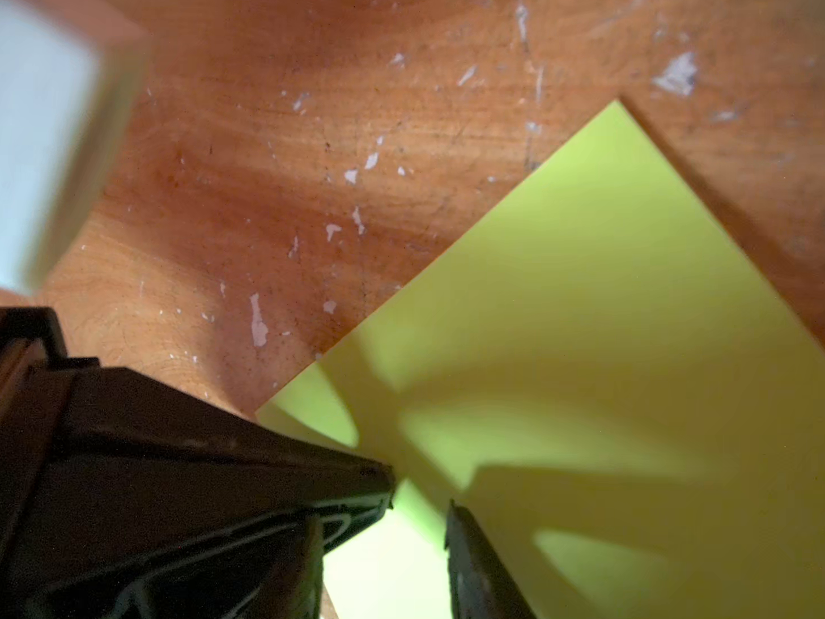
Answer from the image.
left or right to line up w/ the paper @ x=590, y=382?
right

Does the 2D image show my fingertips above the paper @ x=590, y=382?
no

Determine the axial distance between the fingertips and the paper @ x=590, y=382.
0.8 cm

